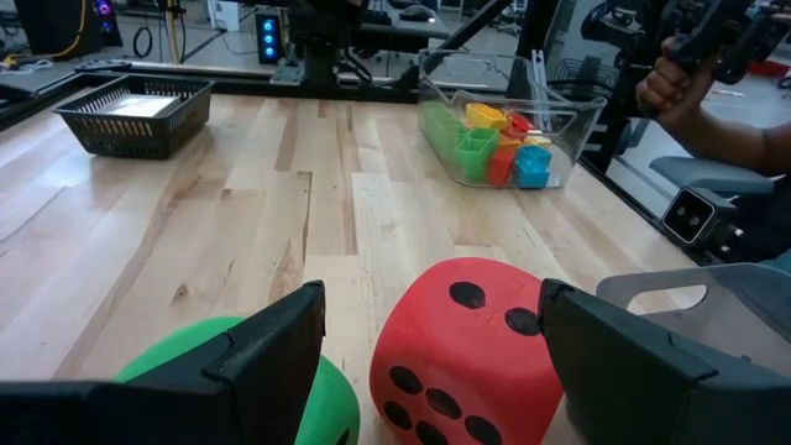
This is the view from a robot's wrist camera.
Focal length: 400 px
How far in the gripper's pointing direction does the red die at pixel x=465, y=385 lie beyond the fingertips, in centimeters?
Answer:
2.9
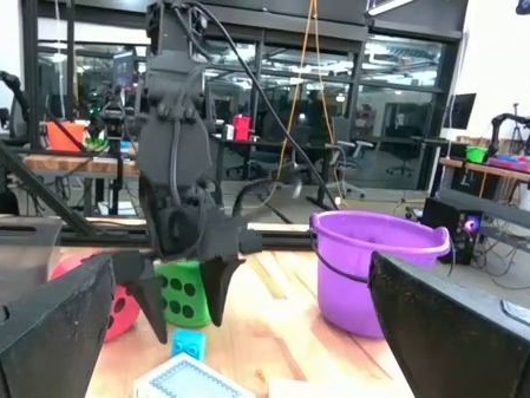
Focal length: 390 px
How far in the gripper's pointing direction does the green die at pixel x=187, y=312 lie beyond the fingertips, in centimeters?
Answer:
30.5
